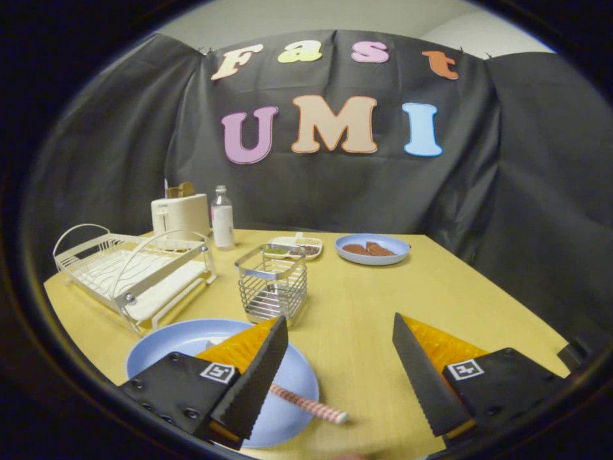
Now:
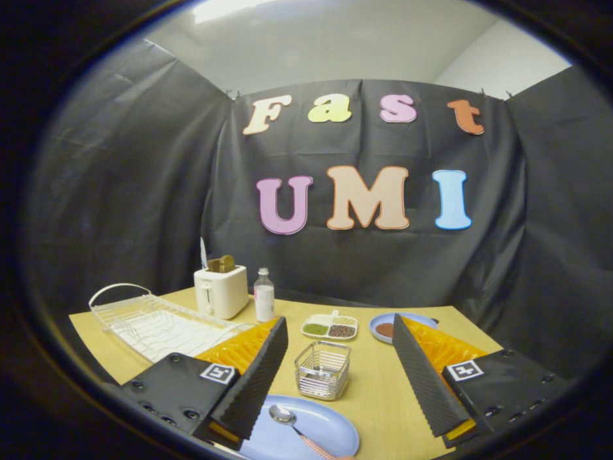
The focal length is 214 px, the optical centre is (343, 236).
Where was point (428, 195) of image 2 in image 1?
[397, 123]
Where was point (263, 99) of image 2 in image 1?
[234, 50]
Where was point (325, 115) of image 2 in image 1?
[295, 57]
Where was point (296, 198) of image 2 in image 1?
[261, 127]
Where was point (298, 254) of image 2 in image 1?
[262, 182]
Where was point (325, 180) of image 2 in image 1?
[291, 108]
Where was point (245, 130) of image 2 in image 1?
[214, 76]
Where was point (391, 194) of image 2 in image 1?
[359, 120]
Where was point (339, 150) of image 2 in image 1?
[307, 83]
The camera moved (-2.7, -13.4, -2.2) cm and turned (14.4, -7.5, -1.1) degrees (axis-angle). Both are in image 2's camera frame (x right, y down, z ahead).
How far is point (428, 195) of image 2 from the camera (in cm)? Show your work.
Match in image 1: (397, 123)
Lens distortion: too large to triangulate
Depth by eye: about 84.7 cm
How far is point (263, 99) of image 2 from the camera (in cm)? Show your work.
Match in image 1: (234, 50)
Lens distortion: too large to triangulate
Depth by eye: about 100.0 cm
